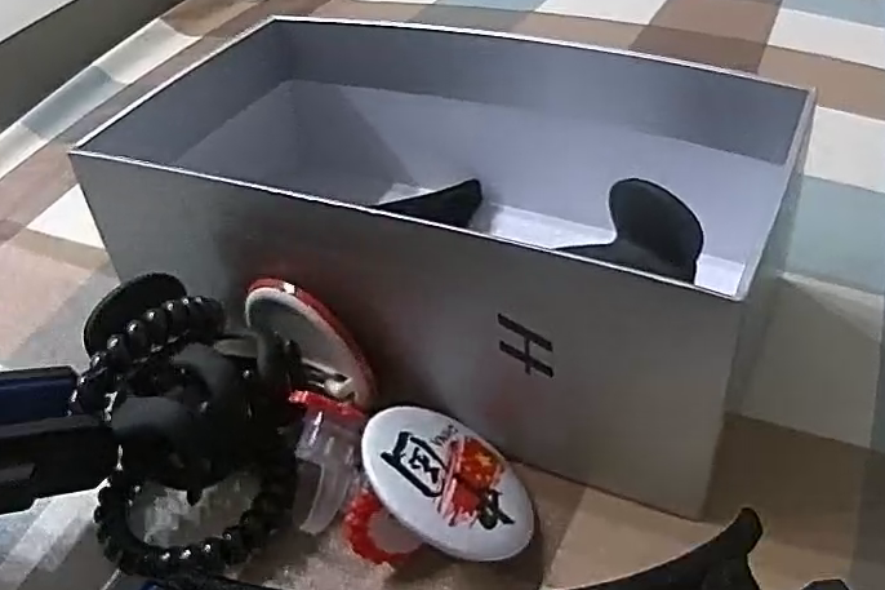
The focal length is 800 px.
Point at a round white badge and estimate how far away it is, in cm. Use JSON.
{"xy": [437, 478], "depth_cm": 16.5}
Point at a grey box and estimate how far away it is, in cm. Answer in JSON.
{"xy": [588, 337], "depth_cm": 15.7}
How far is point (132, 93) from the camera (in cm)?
38.5
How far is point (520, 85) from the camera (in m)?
0.233
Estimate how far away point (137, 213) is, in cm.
19.6
